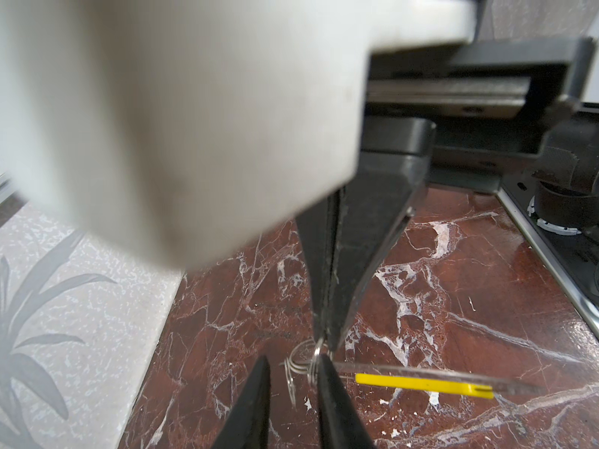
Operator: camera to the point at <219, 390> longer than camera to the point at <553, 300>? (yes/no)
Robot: Yes
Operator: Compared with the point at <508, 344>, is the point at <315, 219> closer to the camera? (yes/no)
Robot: Yes
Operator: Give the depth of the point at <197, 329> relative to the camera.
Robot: 53.0 cm
